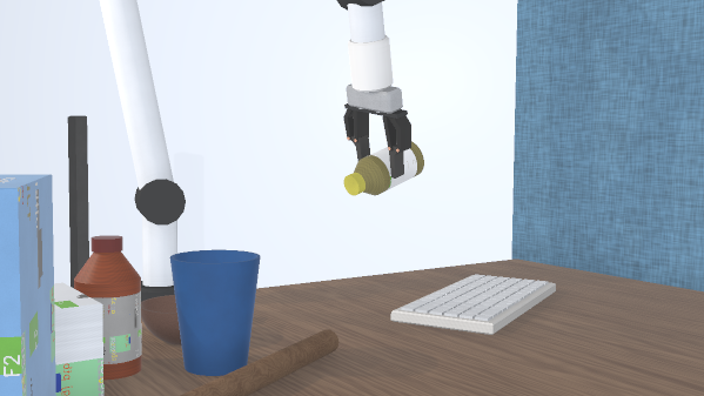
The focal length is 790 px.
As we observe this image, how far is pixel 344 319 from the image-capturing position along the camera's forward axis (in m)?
0.998

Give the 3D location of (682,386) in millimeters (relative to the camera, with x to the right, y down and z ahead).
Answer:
(306, 175, 756)

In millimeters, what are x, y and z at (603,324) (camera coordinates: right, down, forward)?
(309, 156, 993)

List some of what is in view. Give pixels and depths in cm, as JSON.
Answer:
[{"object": "cup", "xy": [215, 308], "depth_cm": 73.8}, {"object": "bottle", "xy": [119, 304], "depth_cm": 73.1}]

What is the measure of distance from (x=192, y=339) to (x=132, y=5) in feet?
1.498

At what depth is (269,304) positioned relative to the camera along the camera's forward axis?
107.2 cm

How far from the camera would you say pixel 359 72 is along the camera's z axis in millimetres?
1045

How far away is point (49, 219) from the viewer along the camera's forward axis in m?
0.591

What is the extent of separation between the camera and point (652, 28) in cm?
126.6

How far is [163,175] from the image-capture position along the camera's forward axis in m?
0.999

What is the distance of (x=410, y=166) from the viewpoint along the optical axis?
3.693 ft

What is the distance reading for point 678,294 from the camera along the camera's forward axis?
1195mm

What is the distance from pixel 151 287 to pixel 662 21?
0.874m
